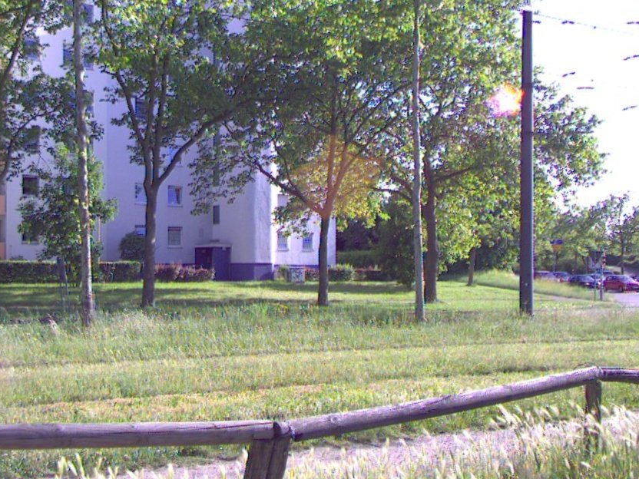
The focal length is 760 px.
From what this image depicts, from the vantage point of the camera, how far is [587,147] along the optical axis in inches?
1369

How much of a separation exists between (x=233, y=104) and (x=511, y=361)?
20.7m

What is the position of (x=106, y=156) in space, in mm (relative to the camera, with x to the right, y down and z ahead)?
(-14068, -5289, 48498)

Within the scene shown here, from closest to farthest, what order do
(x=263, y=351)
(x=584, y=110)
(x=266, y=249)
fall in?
(x=263, y=351), (x=584, y=110), (x=266, y=249)

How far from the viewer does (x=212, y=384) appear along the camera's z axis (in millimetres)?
8256

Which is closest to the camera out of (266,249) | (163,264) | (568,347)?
(568,347)

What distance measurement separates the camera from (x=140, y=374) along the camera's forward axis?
8.61m

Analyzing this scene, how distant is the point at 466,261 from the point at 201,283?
25.2 m

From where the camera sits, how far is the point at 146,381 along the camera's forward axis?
8.27 m

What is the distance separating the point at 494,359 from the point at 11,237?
38756 millimetres

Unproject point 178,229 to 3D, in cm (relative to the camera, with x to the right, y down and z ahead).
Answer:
(-996, -65, 5255)

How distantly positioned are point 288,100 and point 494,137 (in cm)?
1054

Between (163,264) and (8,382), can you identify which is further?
(163,264)

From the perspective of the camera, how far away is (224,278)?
142 ft

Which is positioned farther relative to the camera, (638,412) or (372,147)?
(372,147)

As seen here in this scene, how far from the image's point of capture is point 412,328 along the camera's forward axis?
617 inches

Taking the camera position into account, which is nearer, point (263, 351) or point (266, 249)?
point (263, 351)

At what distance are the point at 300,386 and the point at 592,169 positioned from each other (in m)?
30.4

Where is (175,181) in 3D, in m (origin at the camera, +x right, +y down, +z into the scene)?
(-10.18, -3.94, 52.55)

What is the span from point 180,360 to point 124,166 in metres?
42.0

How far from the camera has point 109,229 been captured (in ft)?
159

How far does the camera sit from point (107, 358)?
10238mm

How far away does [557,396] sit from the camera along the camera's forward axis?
27.3 feet
